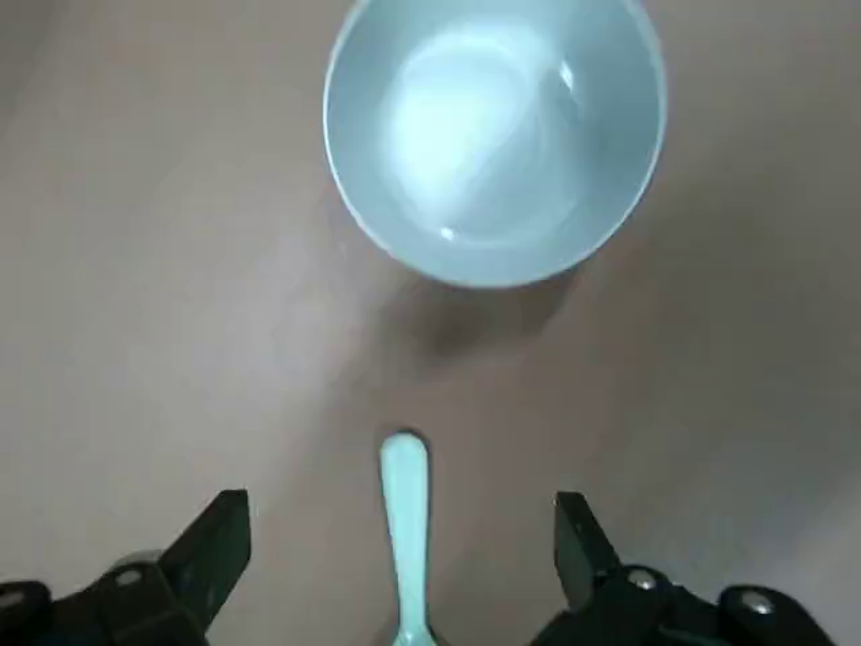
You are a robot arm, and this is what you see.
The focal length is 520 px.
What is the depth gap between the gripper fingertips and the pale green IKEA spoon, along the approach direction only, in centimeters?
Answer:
About 9.5 centimetres.
